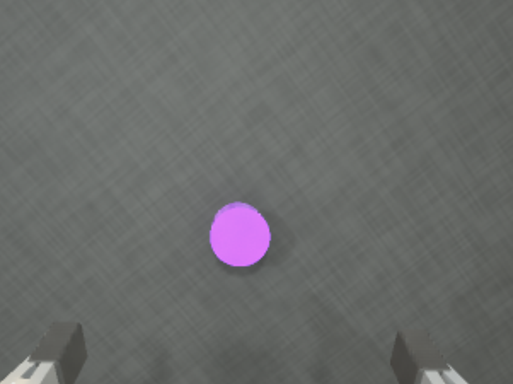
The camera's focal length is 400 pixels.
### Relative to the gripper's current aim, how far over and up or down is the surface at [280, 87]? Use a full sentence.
Relative to where the gripper currently aims, the surface at [280, 87] lies 0.9 inches right and 1.9 inches up.

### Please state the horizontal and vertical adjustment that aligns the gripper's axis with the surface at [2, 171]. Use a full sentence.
Aligning the claw with the surface at [2, 171] in the gripper's frame takes 5.7 inches left and 0.1 inches up.

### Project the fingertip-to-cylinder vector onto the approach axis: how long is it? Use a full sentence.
To be level with the cylinder, the gripper must still advance 4.5 inches.

